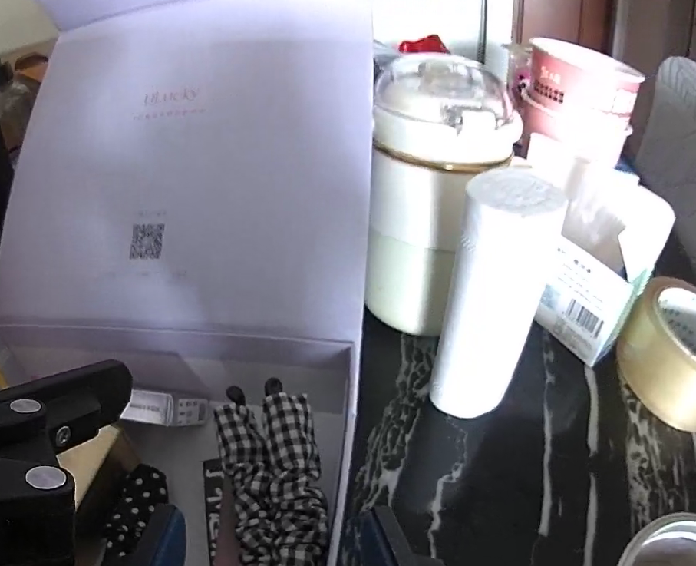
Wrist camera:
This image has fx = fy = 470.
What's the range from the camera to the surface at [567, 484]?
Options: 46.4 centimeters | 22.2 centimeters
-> 22.2 centimeters
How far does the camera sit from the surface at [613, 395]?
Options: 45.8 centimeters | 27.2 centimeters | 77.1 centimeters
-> 27.2 centimeters
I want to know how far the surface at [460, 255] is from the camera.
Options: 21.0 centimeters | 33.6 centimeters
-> 21.0 centimeters
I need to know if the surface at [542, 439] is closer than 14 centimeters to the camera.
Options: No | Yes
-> No
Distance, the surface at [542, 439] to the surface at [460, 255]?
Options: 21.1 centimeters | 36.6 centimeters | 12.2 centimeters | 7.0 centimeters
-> 12.2 centimeters
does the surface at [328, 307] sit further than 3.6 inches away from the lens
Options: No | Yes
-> Yes
